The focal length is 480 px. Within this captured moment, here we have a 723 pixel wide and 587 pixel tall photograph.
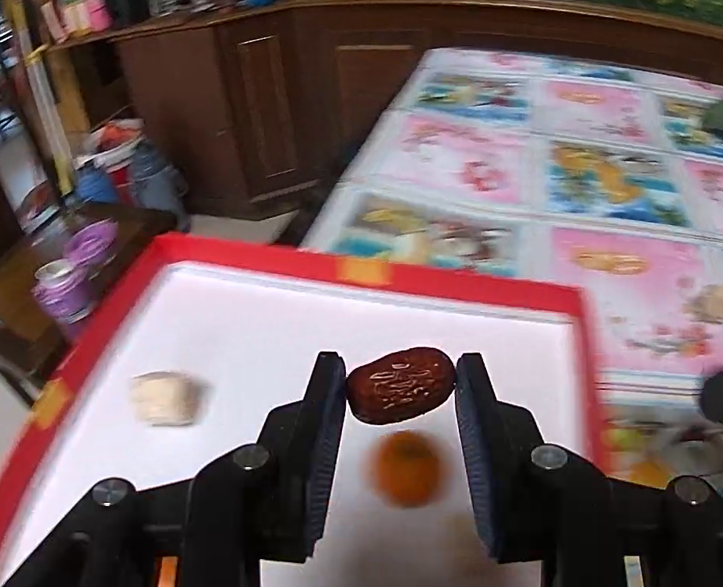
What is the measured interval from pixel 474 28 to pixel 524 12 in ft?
0.485

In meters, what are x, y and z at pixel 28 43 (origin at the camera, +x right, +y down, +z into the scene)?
(-1.359, -0.929, 1.375)

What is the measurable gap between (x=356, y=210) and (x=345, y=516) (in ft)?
0.734

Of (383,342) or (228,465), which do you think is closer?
(228,465)

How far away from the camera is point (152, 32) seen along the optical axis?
124.5 cm

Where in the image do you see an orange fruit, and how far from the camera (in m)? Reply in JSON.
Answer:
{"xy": [405, 466], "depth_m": 0.181}

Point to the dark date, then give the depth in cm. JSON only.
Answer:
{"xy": [400, 386], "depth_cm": 11.5}

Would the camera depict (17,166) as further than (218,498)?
Yes

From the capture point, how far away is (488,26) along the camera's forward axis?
112.1cm

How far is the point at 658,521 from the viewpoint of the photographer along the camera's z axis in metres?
0.064

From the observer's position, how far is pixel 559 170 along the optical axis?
15.37 inches

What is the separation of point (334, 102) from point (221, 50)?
400mm

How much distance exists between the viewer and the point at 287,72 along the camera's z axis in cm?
138.0

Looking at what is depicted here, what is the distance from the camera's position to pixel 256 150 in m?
1.522

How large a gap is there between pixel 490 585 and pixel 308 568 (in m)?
0.073

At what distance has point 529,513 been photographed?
7.2cm

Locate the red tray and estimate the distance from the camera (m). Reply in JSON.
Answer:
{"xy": [576, 338], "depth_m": 0.244}

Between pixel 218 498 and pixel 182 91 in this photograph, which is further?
pixel 182 91

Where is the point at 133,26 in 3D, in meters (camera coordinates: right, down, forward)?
(-0.773, -0.847, 1.270)

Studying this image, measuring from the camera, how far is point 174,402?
21.0cm
